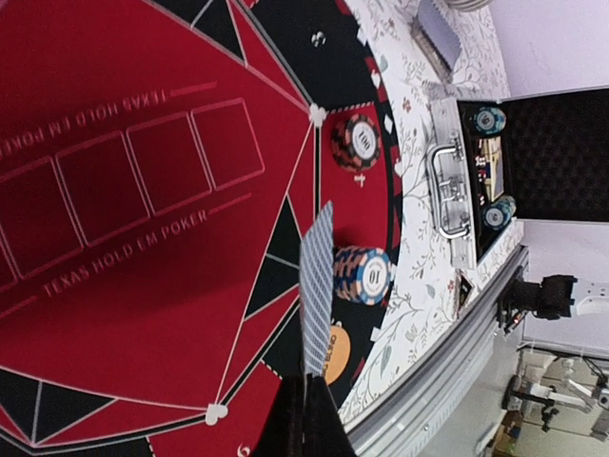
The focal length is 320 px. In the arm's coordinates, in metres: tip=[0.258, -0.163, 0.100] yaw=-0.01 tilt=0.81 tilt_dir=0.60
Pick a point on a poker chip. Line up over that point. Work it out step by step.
Poker chip: at (356, 137)
Where the gripper would land: (192, 319)
Error right in the image ~ 0.113 m
Error up in the image ~ 0.111 m
Image right, in the arm's axes = (cos(yaw), sin(yaw)) = (cos(-0.01), sin(-0.01)) = (1.000, -0.010)
Image up, in the arm's axes = (-sin(yaw), cos(yaw)) = (0.010, 1.000)
Move = error right * image right + error up * image up = 0.113 * (1.000, -0.010) + 0.111 * (0.010, 1.000) = (0.114, 0.110) m
New position = tip + move = (0.258, -0.163) + (0.114, 0.110) = (0.372, -0.053) m
Distance to move = sqrt(0.114**2 + 0.110**2) = 0.158 m
Already lined up (within 0.02 m)? 0.158 >= 0.02, so no
